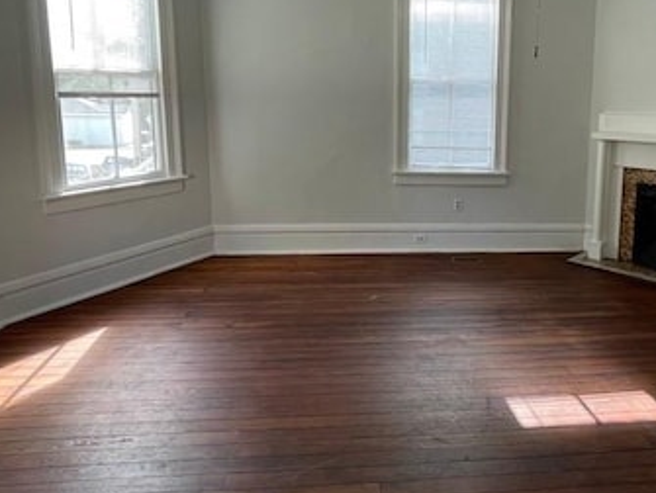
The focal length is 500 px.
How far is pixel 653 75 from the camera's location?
359cm

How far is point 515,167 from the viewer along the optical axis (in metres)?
4.26

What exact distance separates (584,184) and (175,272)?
11.9ft

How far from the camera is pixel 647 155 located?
372 centimetres

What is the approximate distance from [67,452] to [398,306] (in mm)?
1969

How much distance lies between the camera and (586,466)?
201 cm

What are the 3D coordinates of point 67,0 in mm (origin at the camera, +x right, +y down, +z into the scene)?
(-1685, -1635, 3272)

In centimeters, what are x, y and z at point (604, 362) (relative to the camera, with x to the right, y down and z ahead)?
(152, 62, 268)

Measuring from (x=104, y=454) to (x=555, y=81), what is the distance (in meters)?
4.06

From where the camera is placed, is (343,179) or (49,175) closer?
(49,175)

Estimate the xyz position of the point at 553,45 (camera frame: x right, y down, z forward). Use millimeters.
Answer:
(1991, -1767, 3921)

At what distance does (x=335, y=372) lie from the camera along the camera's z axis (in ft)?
9.07

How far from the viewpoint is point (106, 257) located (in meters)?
3.90

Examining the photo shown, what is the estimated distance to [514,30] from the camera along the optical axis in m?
3.90

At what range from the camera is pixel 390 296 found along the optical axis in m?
3.66

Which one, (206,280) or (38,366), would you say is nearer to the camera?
(38,366)

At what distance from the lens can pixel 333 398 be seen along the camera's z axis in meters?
2.56

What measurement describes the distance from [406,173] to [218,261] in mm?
1797

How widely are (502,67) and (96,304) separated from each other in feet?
11.9

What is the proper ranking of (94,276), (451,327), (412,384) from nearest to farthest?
(412,384), (451,327), (94,276)

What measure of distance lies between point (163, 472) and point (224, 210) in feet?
8.74

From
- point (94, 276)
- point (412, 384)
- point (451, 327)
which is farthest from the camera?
point (94, 276)

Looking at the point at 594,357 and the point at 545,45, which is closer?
the point at 594,357
